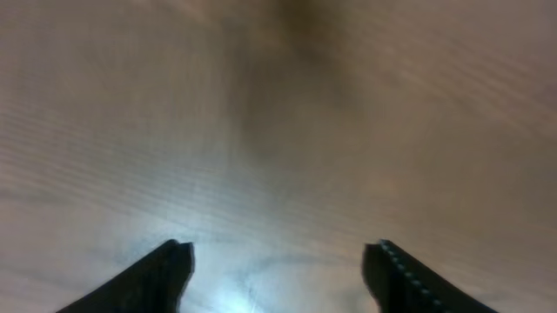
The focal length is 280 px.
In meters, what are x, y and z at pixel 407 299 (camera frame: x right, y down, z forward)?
(0.034, 0.038, 0.075)

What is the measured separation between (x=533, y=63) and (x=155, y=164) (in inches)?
15.40

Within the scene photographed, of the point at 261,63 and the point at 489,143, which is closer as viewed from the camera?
the point at 261,63

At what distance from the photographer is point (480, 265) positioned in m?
0.297

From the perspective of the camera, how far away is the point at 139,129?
24.2 cm

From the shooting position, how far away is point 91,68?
9.24 inches

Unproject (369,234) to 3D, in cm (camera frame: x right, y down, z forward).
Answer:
(8.7, 7.6, 27.7)

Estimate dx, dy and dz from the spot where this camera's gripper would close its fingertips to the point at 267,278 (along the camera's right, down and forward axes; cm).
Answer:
(-1.1, 8.1, 17.0)

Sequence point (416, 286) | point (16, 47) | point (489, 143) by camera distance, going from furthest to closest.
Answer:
point (489, 143) → point (16, 47) → point (416, 286)

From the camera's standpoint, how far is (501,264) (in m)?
0.301

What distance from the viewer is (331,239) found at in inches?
10.71

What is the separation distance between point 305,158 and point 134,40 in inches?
7.11

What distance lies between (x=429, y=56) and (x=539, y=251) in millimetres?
246

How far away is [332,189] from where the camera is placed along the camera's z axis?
270 millimetres

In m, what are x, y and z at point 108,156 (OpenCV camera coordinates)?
(-0.147, 0.000, 0.240)

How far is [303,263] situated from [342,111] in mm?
149

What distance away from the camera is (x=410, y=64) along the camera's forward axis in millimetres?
274

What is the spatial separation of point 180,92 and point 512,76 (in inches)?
13.08

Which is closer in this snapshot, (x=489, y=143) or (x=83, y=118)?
(x=83, y=118)

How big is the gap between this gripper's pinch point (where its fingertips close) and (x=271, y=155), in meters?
0.168

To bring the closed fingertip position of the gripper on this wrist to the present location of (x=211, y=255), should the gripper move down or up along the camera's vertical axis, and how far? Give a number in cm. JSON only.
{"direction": "down", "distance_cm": 5.6}

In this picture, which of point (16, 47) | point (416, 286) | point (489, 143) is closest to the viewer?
point (416, 286)

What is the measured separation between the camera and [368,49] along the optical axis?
0.268 meters

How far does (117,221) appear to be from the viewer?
0.799ft

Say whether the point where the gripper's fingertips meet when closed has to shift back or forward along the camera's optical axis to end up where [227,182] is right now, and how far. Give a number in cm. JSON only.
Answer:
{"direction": "forward", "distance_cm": 16.0}

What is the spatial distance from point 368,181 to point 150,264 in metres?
0.233
